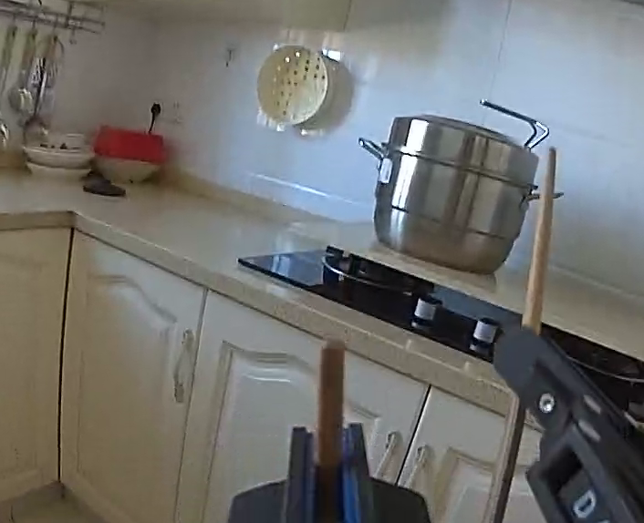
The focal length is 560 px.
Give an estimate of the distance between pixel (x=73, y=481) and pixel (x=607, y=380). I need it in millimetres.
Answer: roughly 1223 mm
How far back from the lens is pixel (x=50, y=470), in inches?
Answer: Roughly 48.5 in.
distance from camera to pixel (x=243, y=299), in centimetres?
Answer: It's 90.3 cm away.
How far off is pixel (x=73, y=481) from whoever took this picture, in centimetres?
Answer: Estimated at 123.7 cm.
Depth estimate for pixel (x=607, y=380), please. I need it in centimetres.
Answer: 79.0 cm.
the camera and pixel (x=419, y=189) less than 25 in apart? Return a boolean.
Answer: false
